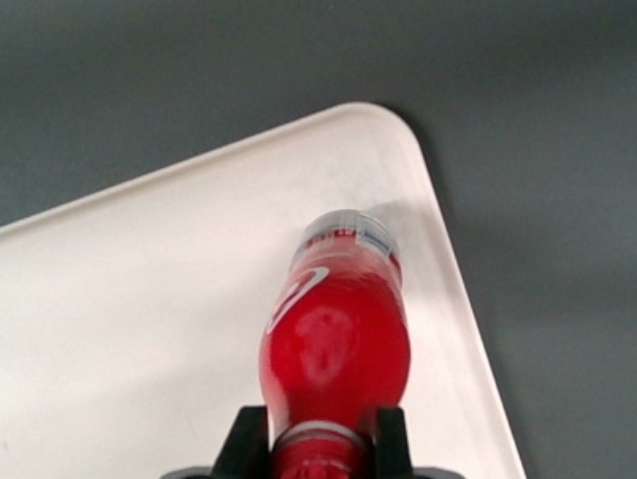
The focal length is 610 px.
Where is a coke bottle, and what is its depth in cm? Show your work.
Pixel: (331, 337)
Edges: (263, 393), (403, 393)
Apparent size = 403 - 263 = 140 px
Physical size: about 4.2 cm
Depth = focal length * physical size / apparent size = 610 * 4.2 / 140 = 18.3 cm
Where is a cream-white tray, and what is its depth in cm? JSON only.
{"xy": [75, 343], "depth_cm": 36.1}
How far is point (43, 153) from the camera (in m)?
0.346
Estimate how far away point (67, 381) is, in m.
0.366
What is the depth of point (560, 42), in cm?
31.1
